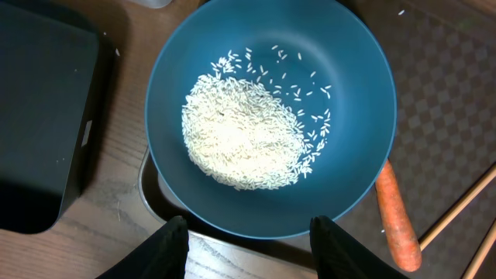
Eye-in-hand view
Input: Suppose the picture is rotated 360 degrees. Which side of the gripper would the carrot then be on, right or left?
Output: Right
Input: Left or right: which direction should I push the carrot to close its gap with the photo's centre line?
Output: Left
